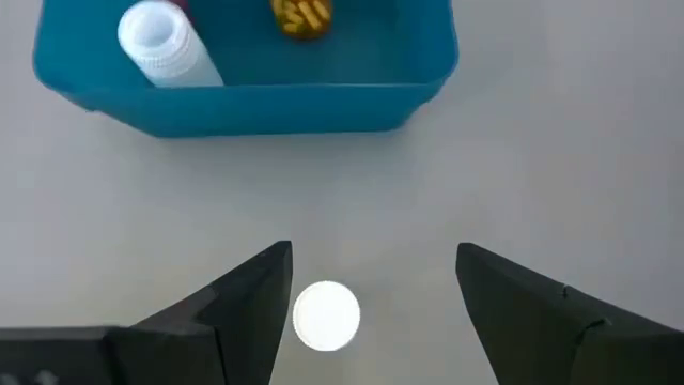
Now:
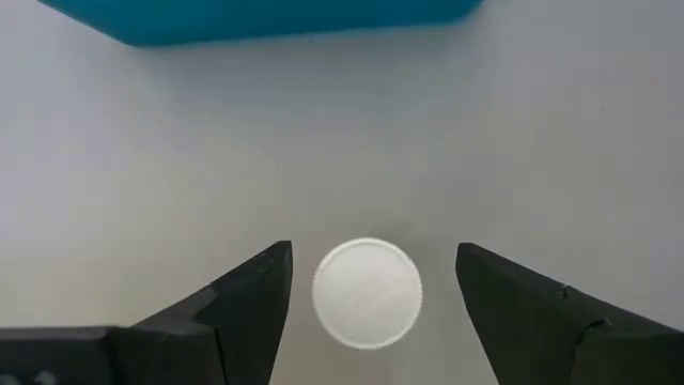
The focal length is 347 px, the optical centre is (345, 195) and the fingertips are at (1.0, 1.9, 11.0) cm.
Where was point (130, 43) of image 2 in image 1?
[157, 135]
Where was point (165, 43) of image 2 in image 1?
[185, 135]
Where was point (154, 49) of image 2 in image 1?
[173, 141]
